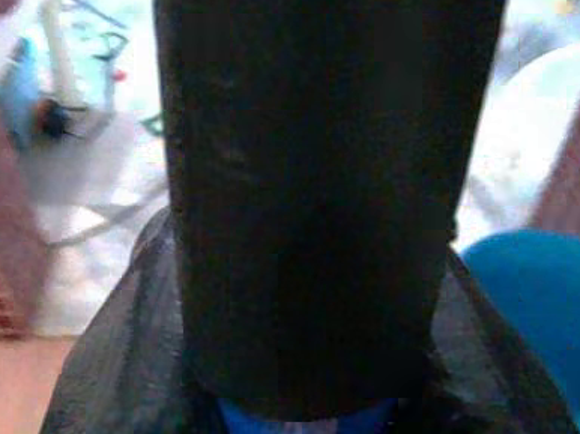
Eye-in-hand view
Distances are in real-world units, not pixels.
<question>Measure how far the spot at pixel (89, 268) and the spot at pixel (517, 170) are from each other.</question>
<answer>Best guess: 31.1 in.</answer>
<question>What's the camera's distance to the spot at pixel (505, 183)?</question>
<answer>46.3 in.</answer>
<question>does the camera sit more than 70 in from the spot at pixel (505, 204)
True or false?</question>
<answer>False</answer>
